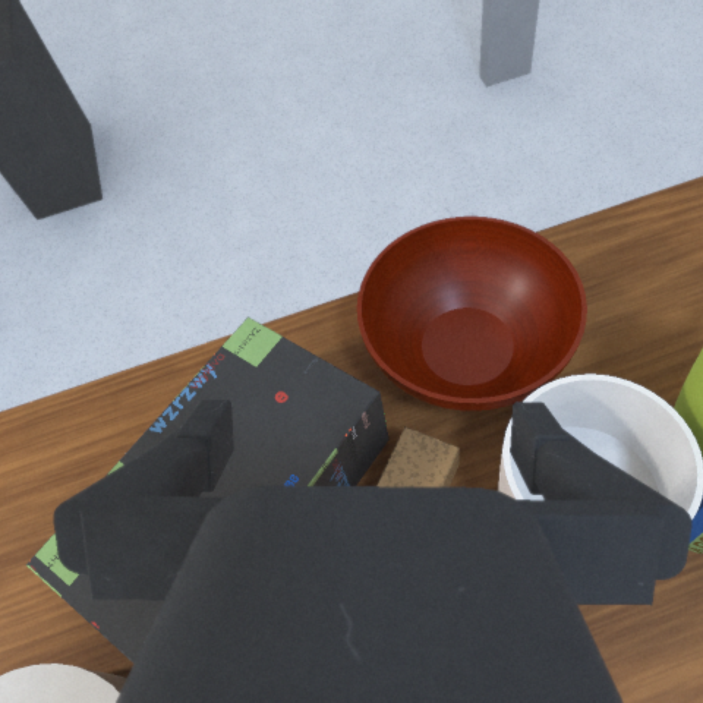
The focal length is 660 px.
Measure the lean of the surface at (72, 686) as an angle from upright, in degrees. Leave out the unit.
90
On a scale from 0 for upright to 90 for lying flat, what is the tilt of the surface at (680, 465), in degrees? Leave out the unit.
1
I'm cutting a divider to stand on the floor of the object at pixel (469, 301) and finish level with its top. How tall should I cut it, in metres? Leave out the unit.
0.046
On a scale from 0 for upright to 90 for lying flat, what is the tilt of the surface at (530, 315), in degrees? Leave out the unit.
49
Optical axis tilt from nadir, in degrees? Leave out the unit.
32
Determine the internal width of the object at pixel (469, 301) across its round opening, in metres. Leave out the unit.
0.121
